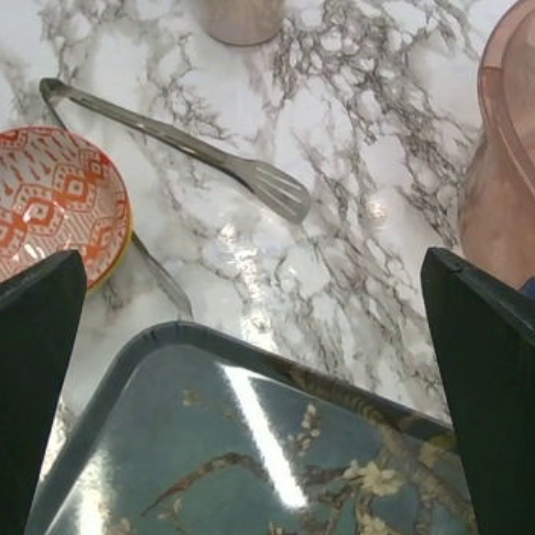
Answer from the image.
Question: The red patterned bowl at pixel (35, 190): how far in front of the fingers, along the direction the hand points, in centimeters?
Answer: 18.8 centimeters

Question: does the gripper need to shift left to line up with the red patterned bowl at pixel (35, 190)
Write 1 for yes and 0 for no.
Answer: 1

